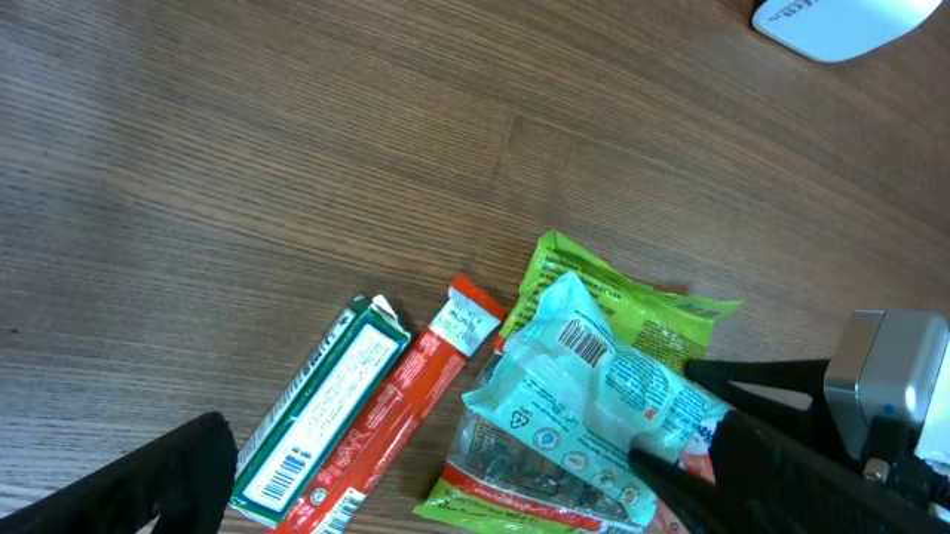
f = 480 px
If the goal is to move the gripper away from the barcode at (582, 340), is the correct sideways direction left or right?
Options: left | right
left

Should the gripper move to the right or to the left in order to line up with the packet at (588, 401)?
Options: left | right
right

